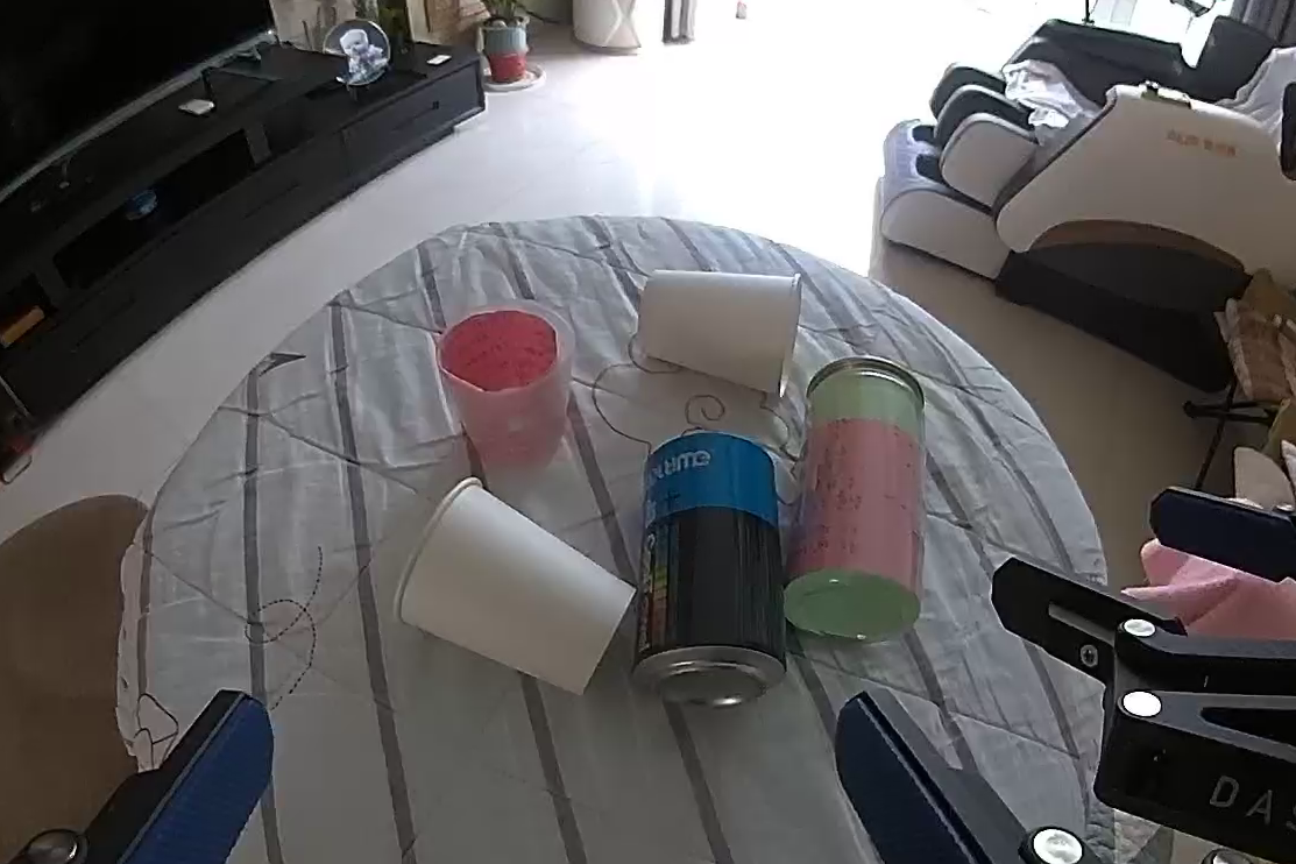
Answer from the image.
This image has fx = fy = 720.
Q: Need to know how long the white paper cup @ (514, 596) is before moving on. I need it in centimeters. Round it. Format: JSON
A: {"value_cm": 9}
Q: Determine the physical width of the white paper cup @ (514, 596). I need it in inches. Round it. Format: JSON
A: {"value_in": 2}
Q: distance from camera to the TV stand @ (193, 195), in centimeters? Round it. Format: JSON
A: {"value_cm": 141}
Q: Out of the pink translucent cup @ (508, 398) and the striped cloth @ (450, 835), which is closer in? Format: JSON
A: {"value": "striped cloth"}
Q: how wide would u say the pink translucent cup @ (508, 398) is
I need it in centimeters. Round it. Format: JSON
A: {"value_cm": 6}
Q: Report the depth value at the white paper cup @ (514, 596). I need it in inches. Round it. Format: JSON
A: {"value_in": 11}
